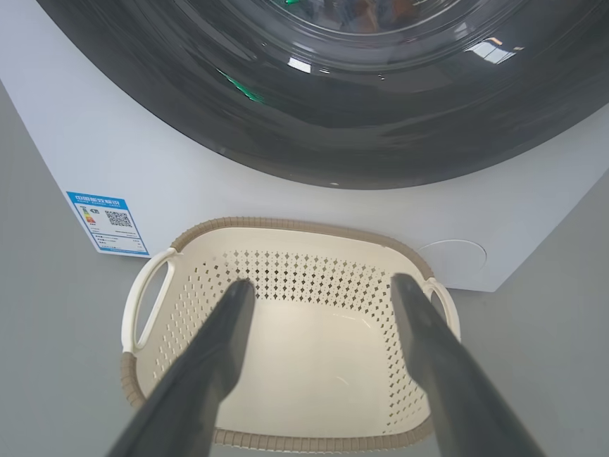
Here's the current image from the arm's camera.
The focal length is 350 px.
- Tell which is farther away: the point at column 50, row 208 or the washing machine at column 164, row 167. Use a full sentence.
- Between the washing machine at column 164, row 167 and the point at column 50, row 208, the one that lies farther from the camera is the point at column 50, row 208.
